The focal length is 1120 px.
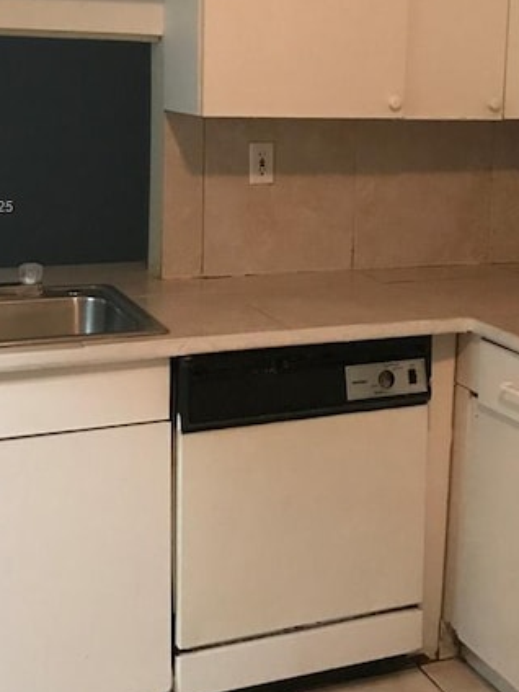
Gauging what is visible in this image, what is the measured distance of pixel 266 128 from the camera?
9.25 feet

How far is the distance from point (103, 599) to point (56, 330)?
2.12 ft

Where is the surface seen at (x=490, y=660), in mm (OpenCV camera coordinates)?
(515, 692, 2571)

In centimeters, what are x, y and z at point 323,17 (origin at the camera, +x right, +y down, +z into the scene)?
(14, -74, 247)

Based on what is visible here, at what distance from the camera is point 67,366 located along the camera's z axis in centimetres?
221

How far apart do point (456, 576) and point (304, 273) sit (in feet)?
2.75

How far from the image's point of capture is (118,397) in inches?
89.7

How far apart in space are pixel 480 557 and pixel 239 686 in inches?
23.5

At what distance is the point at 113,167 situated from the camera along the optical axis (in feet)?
9.83

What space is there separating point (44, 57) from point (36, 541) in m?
1.28

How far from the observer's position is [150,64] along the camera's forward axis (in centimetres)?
279

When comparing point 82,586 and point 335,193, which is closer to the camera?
point 82,586

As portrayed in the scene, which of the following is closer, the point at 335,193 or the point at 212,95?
the point at 212,95

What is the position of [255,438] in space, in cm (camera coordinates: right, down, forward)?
(-1, 19, 239)

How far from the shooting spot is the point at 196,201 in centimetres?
280

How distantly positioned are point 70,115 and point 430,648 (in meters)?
1.62

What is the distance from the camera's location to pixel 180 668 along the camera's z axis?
8.09 ft

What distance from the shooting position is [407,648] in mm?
2670

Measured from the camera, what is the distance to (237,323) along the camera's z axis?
2.39 m

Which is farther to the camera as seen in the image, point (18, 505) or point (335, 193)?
point (335, 193)

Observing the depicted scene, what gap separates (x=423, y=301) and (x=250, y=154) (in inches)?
23.3
